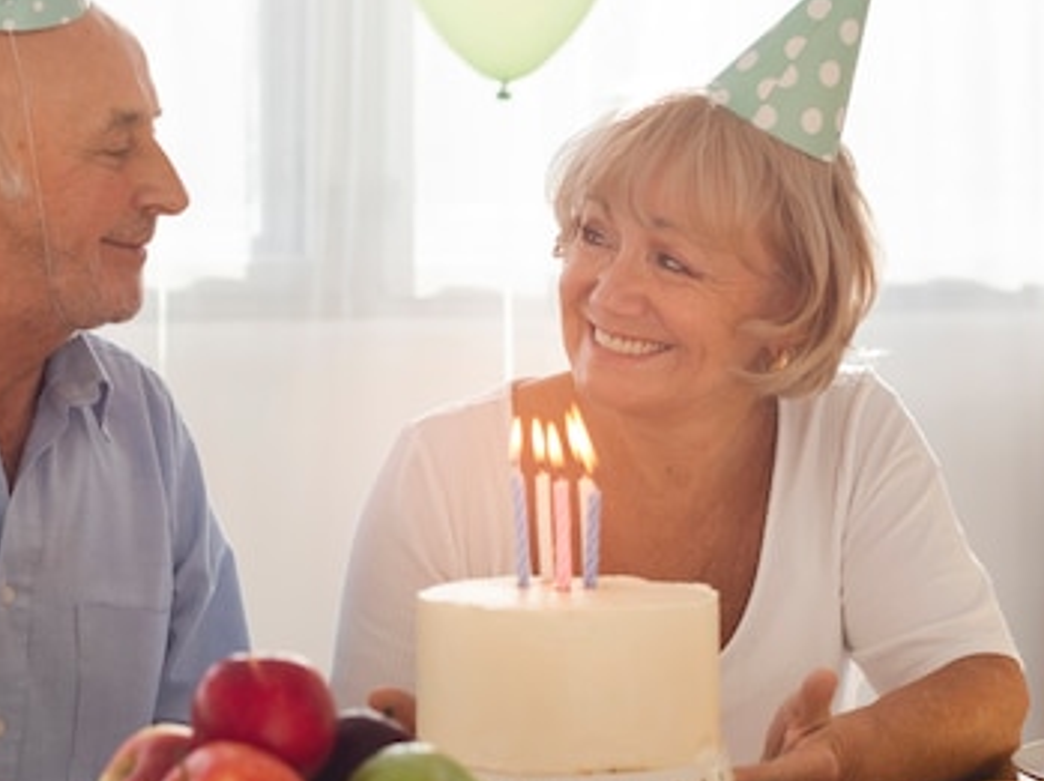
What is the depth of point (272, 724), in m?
1.17
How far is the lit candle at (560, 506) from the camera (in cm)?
148.4
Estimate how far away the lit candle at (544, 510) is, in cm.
151.8
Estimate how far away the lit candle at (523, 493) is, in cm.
146.6
